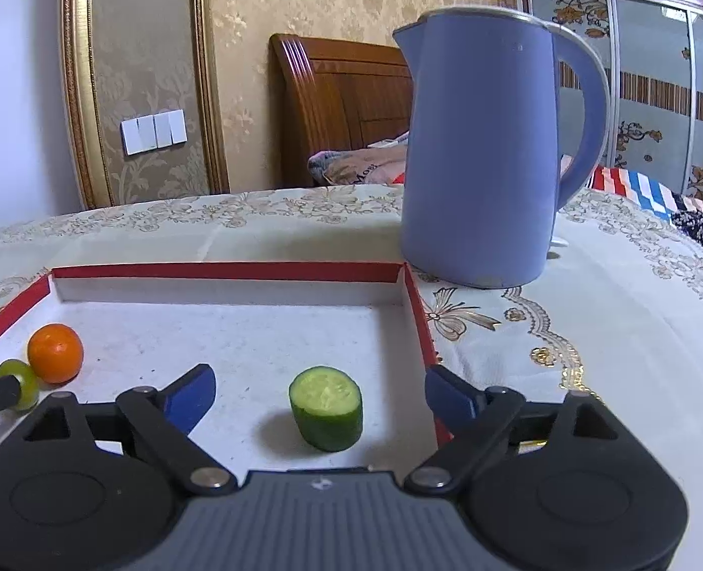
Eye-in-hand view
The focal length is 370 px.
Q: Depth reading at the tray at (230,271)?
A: 10.6 inches.
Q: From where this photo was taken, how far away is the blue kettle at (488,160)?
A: 10.5 inches.
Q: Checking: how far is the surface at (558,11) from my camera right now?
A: 91.1 inches.
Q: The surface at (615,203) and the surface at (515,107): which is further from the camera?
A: The surface at (615,203).
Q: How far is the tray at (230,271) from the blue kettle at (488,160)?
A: 8.4 inches.
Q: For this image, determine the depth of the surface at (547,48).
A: 9.1 inches.
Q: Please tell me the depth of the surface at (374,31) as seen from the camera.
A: 51.2 inches.
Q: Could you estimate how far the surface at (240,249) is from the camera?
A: 14.6 inches.
